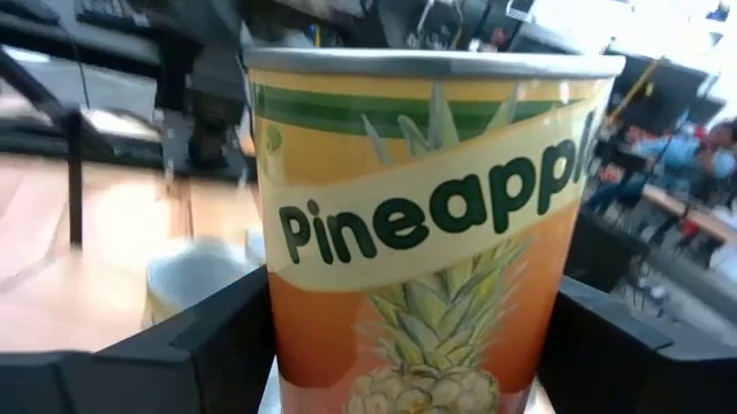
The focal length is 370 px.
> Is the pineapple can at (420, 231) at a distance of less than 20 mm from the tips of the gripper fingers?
nope
